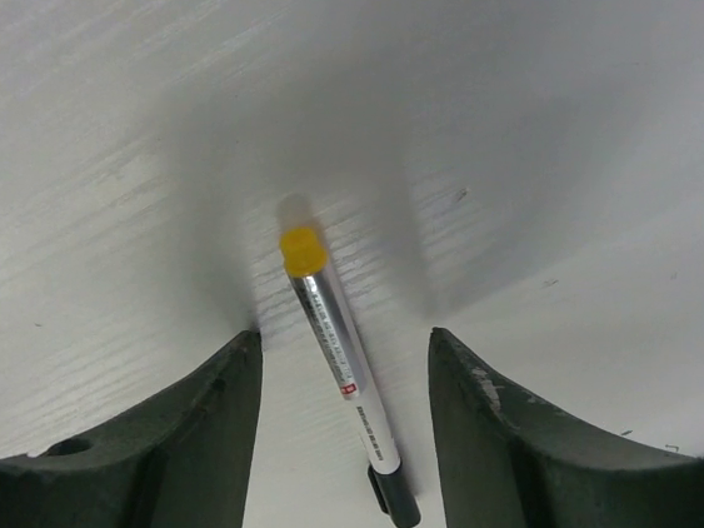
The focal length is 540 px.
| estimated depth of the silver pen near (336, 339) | 14.5 cm |
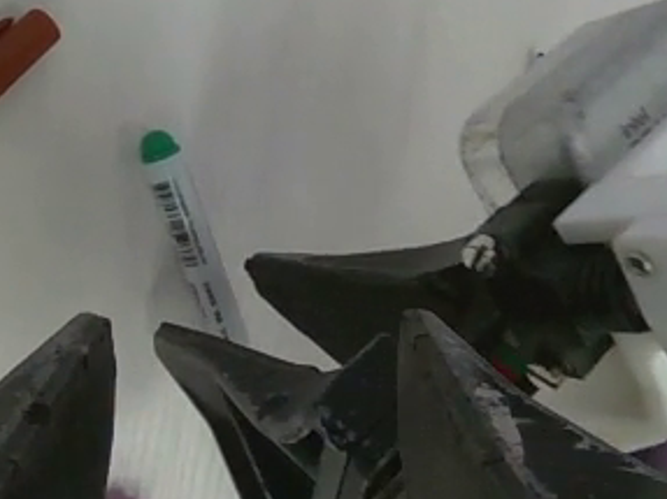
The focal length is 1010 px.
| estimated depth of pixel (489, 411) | 10.3 cm |
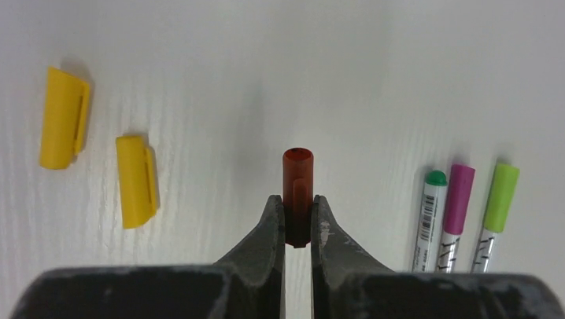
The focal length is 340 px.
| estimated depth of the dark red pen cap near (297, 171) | 11.8 cm |
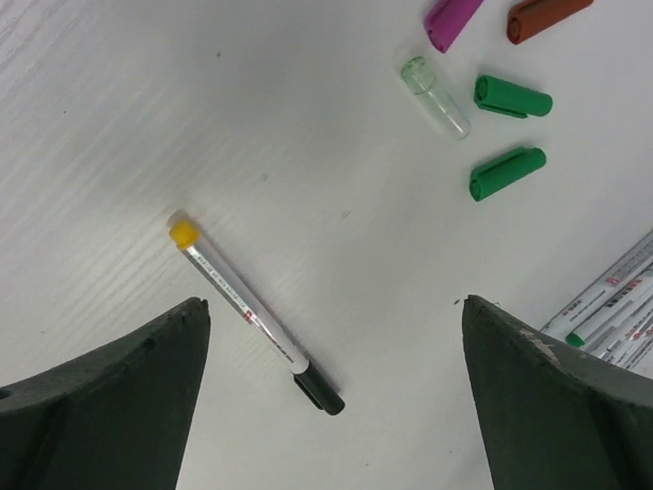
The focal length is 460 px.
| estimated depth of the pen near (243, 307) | 21.2 cm |
